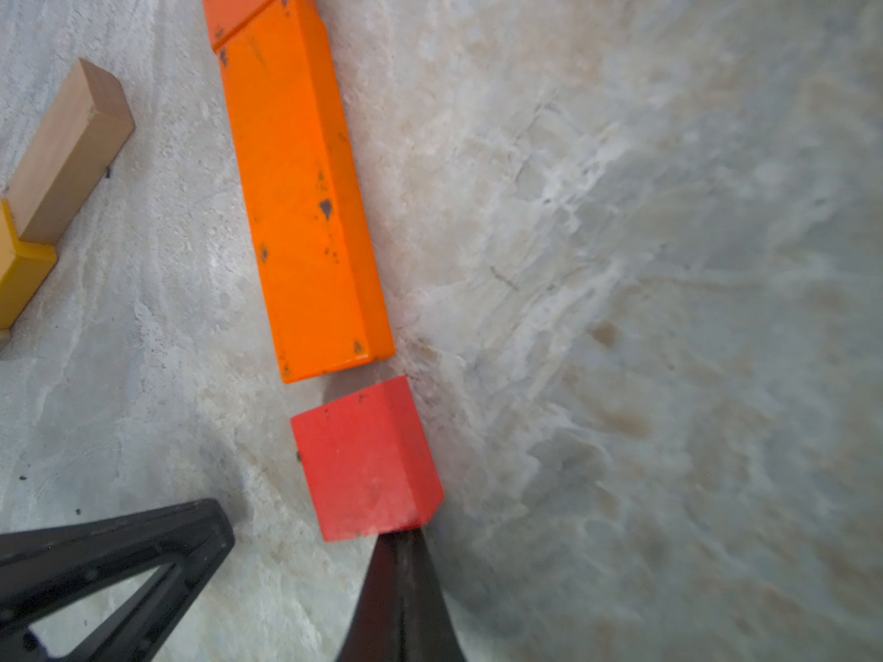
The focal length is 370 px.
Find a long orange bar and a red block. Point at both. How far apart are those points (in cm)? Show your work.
Long orange bar: pixel (305, 201), depth ~ 9.2 cm
Red block: pixel (365, 458), depth ~ 8.7 cm
Gap in the image plane ~ 6.0 cm
Depth gap = 9.2 - 8.7 = 0.5 cm
Total distance = sqrt(gap in the image plane**2 + depth gap**2) = sqrt(6.0**2 + 0.5**2) = 6.0 cm
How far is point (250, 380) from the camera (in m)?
0.122
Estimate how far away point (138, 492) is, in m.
0.150
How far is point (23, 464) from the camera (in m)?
0.192
